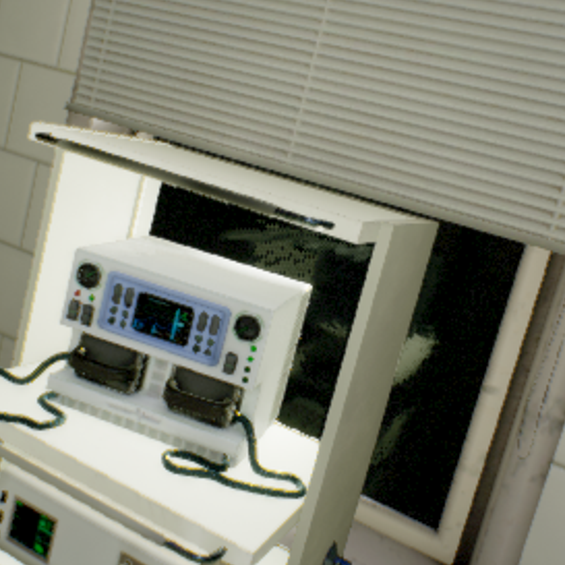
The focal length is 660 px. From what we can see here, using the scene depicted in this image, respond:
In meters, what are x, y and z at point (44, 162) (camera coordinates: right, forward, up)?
(-0.64, 1.81, 0.33)

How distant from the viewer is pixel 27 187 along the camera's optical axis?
1848 mm

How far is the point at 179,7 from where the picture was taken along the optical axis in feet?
5.06

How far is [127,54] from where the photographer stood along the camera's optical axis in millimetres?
1617

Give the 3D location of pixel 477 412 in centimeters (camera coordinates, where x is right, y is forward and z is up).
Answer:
(44, 148, -29)

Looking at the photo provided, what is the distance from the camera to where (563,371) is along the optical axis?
4.16 ft

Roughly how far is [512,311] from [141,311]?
82 centimetres

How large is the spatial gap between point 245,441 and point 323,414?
654 millimetres

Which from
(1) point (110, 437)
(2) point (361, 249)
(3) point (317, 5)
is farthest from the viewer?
(2) point (361, 249)

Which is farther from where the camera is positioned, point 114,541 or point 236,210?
point 236,210

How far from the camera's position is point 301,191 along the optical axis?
1.07m

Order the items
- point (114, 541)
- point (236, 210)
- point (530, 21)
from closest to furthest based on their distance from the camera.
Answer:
point (114, 541) < point (530, 21) < point (236, 210)

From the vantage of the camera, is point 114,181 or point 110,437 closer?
point 110,437

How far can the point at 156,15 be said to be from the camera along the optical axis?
1.57 m

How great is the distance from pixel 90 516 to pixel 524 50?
3.60ft

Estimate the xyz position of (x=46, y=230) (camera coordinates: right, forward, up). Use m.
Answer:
(-0.39, 1.14, 0.09)

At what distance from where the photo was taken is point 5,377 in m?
1.12

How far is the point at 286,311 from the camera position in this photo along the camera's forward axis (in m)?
1.04

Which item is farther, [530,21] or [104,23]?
[104,23]

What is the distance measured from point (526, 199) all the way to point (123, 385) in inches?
31.9

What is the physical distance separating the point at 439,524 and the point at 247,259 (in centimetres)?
78

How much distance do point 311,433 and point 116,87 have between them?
0.99 meters

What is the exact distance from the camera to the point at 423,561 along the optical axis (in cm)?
155
